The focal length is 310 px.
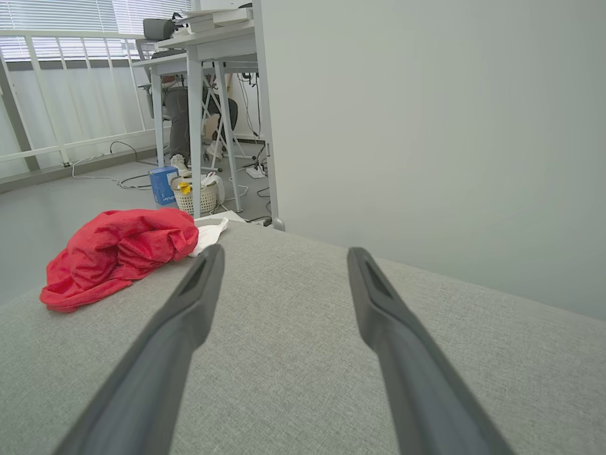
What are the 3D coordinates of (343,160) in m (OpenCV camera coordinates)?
(0.080, -0.134, 0.636)

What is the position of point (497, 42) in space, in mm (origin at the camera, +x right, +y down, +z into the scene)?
(255, -244, 421)

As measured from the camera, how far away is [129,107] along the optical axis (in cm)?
253.8

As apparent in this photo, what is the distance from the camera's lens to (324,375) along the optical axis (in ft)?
0.82

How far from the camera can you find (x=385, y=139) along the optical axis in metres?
0.57

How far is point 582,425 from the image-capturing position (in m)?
0.21

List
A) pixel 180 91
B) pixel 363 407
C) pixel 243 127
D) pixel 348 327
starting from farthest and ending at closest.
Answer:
pixel 243 127 → pixel 180 91 → pixel 348 327 → pixel 363 407

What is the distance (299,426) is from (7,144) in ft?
9.50

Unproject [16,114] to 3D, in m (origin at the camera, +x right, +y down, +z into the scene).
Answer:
(-2.051, -0.817, 1.984)

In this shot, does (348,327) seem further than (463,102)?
No

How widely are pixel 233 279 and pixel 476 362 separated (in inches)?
10.11

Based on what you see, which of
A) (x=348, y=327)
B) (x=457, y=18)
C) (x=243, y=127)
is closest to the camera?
(x=348, y=327)

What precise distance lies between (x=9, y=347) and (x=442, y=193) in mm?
625

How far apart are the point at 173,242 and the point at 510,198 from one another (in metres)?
0.49

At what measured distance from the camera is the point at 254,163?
2220 millimetres

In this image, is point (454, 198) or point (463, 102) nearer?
point (463, 102)

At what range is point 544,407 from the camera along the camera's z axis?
0.729 ft

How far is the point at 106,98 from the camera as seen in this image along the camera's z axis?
94.34 inches

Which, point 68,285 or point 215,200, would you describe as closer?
point 68,285

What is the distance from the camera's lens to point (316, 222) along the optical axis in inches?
29.45

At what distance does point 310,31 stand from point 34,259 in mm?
1474

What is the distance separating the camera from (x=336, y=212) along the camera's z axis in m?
0.70

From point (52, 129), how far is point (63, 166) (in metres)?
0.29
